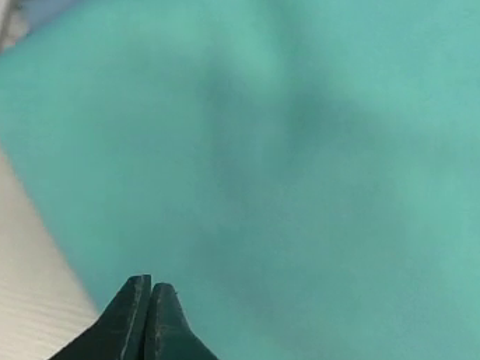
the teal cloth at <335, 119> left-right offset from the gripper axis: right by 6.0 centimeters
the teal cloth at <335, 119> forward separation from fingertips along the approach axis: 6.5 centimeters
